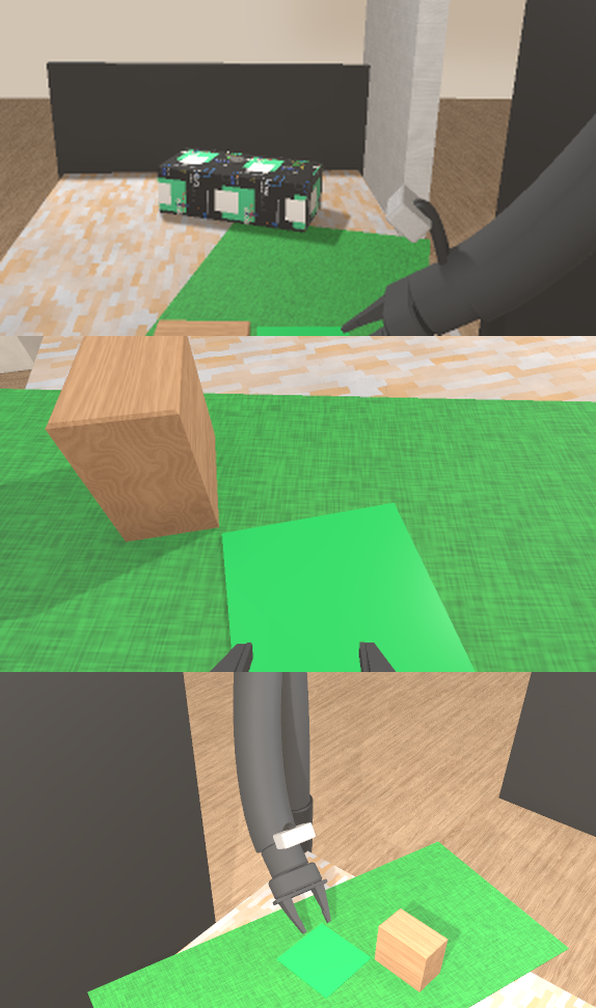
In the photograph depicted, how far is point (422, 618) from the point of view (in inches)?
6.76

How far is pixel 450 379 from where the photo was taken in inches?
12.65

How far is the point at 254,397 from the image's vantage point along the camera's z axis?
31.0cm

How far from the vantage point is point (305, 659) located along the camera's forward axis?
0.162 m

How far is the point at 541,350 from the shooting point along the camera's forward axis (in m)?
0.350

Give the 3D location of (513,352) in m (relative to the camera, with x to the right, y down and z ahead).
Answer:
(0.211, -0.147, 0.350)

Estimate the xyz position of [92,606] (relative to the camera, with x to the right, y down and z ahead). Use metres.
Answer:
(-0.103, 0.053, 0.189)

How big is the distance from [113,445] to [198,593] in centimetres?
8.1

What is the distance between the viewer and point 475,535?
0.676 ft

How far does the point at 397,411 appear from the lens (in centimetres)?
29.0

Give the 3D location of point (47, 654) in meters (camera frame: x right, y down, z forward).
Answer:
(-0.116, 0.071, 0.174)

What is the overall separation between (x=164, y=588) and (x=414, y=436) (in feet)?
0.647

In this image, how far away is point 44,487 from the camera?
0.248m

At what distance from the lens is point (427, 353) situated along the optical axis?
353mm
